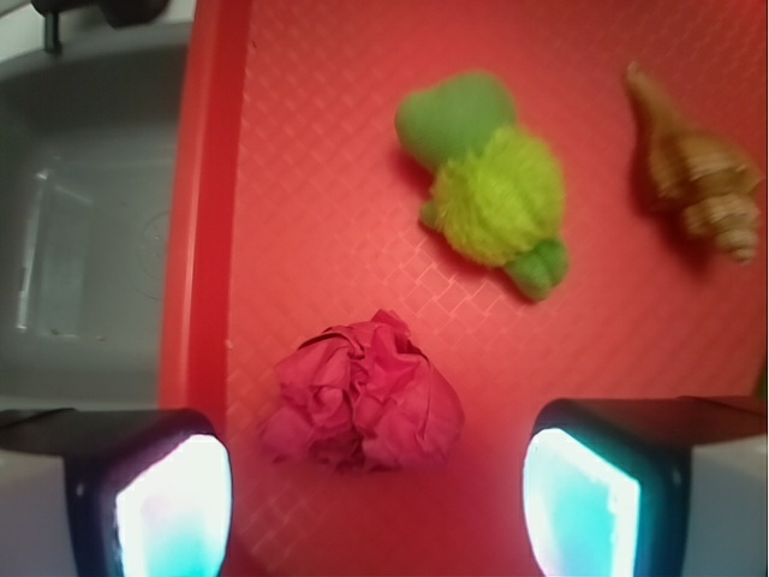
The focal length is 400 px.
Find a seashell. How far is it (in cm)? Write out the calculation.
Location: (697, 180)
Opposite edges: (656, 202), (713, 135)
Size in the image = sqrt((713 - 656)^2 + (202 - 135)^2) = 88 px
Physical size ≈ 2.8 cm
Distance from the camera = focal length * physical size / size in the image = 400 * 2.8 / 88 = 12.7 cm
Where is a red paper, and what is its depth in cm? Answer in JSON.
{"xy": [365, 396], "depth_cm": 10.2}
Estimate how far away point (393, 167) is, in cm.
15.1
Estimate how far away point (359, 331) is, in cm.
11.4
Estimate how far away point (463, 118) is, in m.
0.12
